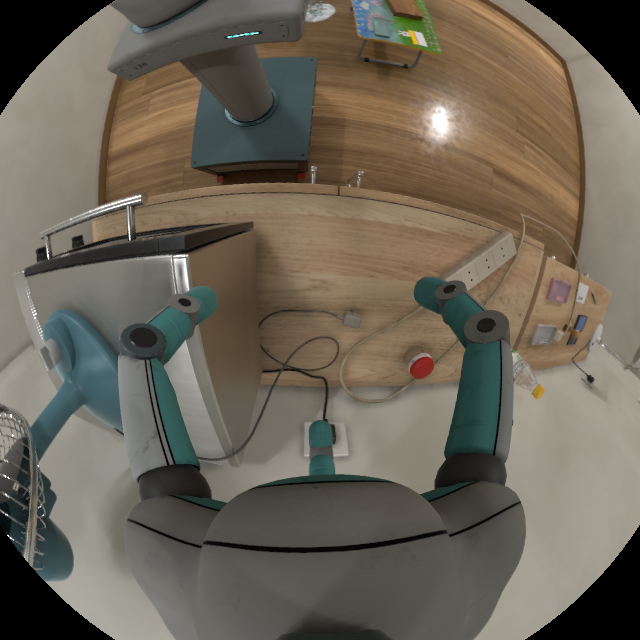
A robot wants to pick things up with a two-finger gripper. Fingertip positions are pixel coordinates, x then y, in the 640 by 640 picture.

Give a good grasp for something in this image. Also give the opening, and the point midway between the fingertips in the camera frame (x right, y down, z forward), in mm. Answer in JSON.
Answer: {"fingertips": [[343, 327], [354, 301]], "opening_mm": 60, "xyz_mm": [58, -10, 457]}

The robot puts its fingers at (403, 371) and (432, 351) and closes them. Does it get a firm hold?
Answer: Yes

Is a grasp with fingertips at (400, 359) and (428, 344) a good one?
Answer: No

